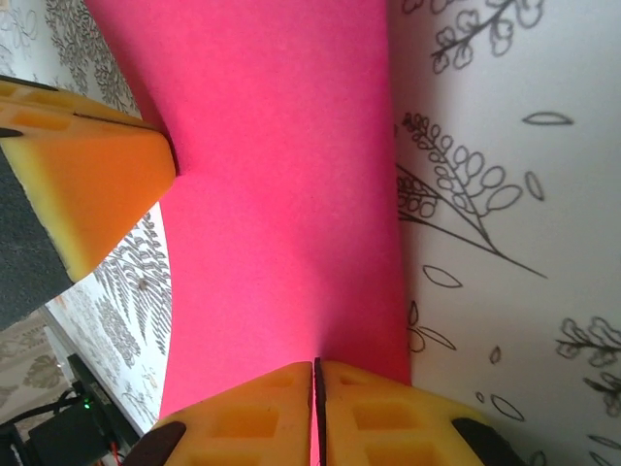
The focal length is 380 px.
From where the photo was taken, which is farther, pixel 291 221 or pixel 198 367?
pixel 198 367

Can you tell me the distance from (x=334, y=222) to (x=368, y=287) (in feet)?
0.05

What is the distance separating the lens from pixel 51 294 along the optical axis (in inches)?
3.44

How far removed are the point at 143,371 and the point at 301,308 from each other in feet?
0.62

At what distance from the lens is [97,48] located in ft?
0.39

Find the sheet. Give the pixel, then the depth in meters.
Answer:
(281,194), 0.080 meters

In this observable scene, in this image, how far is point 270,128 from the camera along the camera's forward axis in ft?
0.25

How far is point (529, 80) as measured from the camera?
0.04 meters

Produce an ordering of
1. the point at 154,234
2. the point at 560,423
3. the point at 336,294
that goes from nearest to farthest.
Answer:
the point at 560,423, the point at 336,294, the point at 154,234

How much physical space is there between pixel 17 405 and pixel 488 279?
2.646ft

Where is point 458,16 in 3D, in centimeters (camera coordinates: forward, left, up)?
(4.6, -1.8, 2.6)

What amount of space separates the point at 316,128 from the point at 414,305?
0.117 feet

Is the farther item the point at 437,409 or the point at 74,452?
the point at 74,452

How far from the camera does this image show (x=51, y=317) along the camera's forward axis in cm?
50.1

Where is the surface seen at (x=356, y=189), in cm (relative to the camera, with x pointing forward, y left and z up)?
(6.6, -0.8, 0.7)

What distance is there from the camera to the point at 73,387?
1.423 feet

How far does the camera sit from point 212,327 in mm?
127

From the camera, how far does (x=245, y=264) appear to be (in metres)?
0.10
